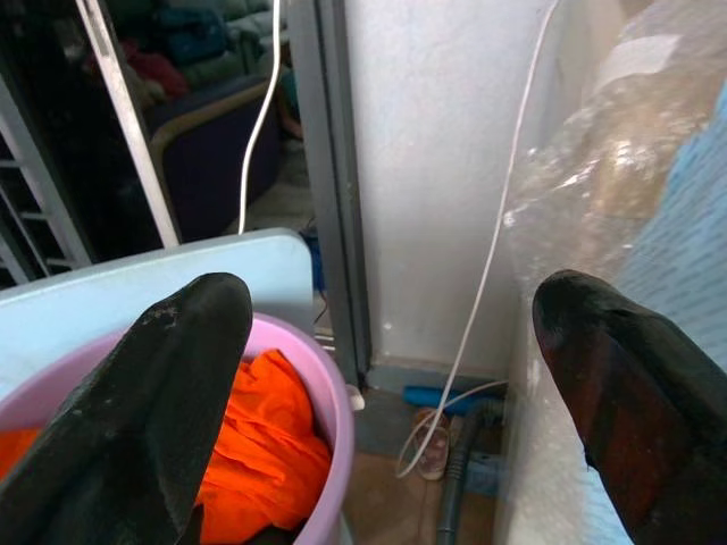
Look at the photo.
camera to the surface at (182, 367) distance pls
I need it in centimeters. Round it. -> Roughly 7 centimeters from the viewpoint.
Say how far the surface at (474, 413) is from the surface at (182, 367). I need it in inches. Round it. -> I get 39 inches.
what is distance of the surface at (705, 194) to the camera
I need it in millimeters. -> I'd estimate 190 millimeters.
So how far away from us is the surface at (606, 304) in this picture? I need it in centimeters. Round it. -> The surface at (606, 304) sits about 8 centimeters away.
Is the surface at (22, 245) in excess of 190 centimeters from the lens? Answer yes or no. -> no
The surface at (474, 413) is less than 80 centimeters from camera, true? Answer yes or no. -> no
